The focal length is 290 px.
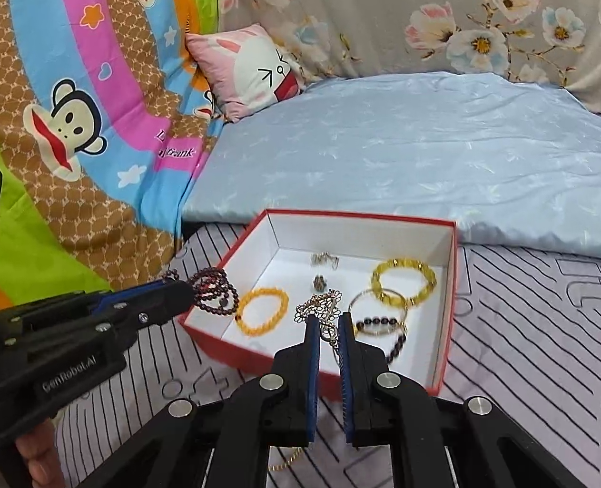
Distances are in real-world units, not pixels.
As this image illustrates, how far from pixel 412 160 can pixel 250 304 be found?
33.6cm

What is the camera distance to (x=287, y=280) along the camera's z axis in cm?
35.7

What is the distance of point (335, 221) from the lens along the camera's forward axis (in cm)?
33.9

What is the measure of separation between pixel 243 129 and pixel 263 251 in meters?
0.520

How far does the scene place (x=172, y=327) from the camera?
13.22 inches

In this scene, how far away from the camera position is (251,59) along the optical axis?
81.9 cm

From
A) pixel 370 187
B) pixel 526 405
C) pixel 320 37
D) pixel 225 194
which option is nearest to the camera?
pixel 526 405

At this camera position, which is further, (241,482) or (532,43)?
(532,43)

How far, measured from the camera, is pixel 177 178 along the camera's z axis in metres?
0.537

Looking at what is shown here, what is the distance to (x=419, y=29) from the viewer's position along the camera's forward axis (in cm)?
73.4

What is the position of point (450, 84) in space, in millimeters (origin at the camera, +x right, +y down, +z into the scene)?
(466, -519, 758)

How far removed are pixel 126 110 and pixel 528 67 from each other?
1.210 metres

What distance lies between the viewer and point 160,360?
29.9cm

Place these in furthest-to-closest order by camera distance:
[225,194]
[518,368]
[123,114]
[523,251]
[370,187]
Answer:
[123,114] > [225,194] > [370,187] > [523,251] > [518,368]

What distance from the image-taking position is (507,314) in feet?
0.783

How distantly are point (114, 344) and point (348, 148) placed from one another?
50.8 centimetres

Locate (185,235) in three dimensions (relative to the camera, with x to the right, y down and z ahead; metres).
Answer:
(-0.218, -0.017, 0.531)

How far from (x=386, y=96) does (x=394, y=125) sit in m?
0.269

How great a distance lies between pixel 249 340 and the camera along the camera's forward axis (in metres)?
0.299

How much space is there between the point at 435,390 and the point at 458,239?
22.3 centimetres

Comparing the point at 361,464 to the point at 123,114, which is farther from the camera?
the point at 123,114

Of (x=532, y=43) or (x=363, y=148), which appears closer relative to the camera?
(x=363, y=148)

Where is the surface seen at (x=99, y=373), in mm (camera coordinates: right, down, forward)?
(-71, 43, 77)
